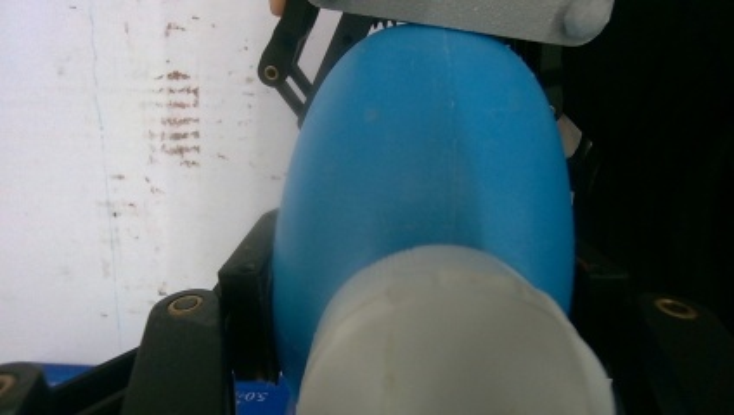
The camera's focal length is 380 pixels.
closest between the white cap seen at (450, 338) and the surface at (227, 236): The white cap seen at (450, 338).
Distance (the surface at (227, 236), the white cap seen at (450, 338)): 28.8 centimetres.
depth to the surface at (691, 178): 37.3 centimetres.
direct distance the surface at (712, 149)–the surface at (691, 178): 3.2 centimetres.
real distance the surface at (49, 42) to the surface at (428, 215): 34.3 centimetres.
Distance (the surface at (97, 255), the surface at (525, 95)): 35.3 centimetres.
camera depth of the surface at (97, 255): 31.2 centimetres.
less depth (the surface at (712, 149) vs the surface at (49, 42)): The surface at (49, 42).
